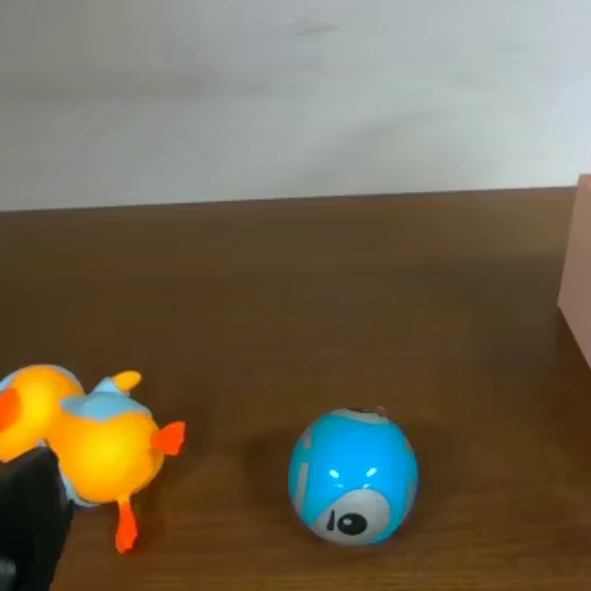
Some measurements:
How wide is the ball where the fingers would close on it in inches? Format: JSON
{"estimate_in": 2.2}
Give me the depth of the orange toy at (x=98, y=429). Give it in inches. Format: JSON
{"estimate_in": 10.7}
